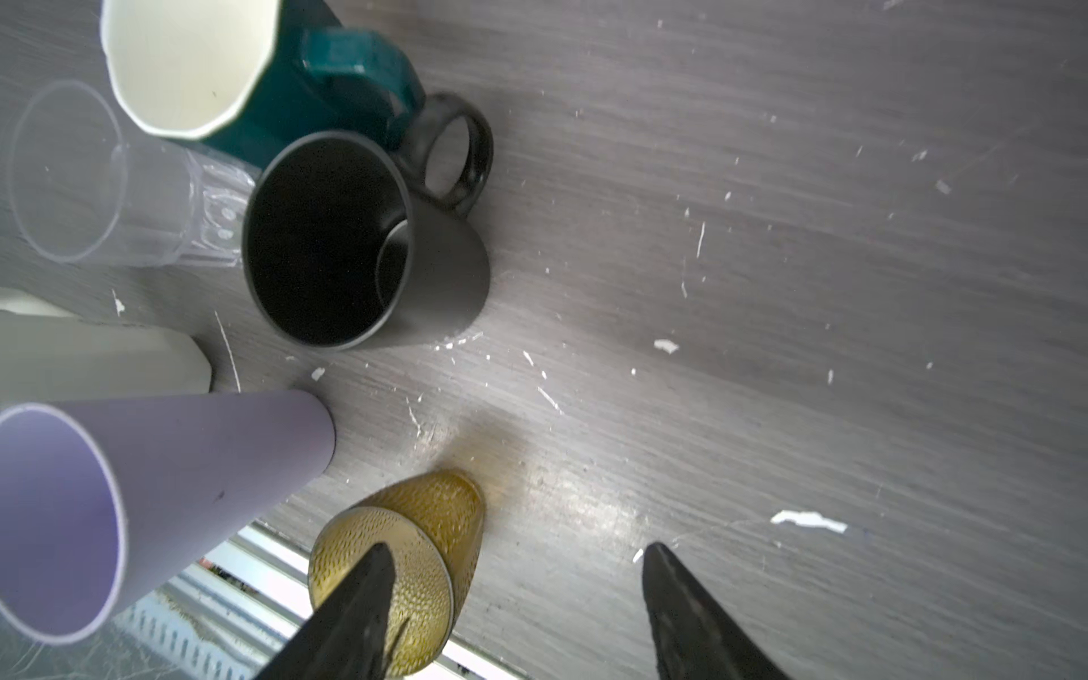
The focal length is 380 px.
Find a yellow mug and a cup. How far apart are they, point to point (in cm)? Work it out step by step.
Yellow mug: pixel (425, 515), depth ≈ 17.6 cm
Cup: pixel (255, 90), depth ≈ 13.9 cm
Difference in the image plane ≈ 16.9 cm
Depth difference = 17.6 - 13.9 = 3.7 cm
Distance = √(difference in the image plane² + depth difference²) = √(16.9² + 3.7²) = 17.3 cm
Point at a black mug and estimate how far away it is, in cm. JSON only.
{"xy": [364, 256], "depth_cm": 22.2}
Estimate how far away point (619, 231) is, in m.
0.217
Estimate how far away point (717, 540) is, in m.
0.209
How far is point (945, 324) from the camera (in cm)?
18.2
